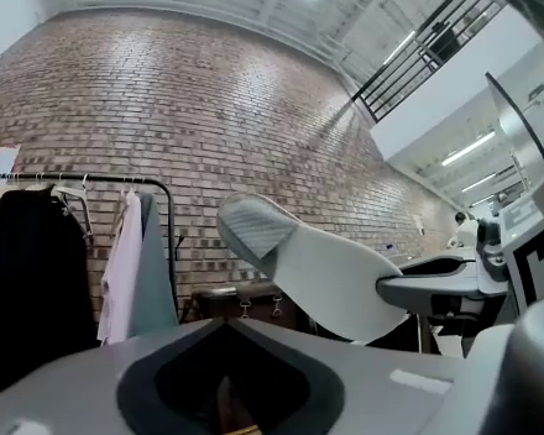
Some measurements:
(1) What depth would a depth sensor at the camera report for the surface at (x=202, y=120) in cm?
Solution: 125.6 centimetres
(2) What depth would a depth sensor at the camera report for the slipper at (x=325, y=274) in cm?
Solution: 22.8 centimetres
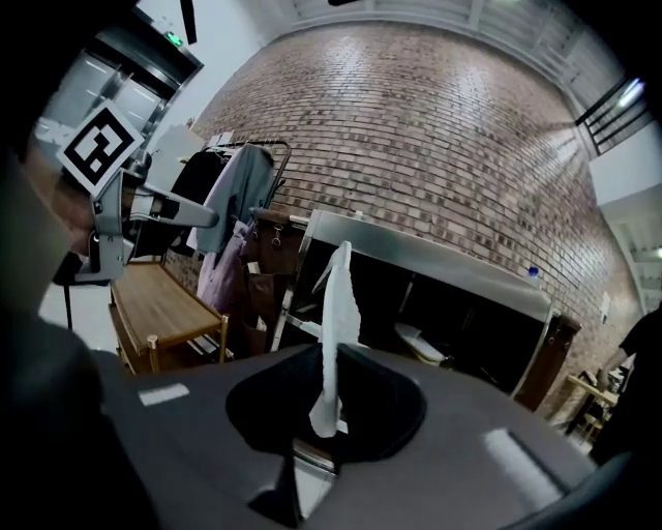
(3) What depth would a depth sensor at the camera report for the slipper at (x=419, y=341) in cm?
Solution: 45.2 centimetres
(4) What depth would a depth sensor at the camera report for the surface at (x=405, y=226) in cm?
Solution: 78.6 centimetres
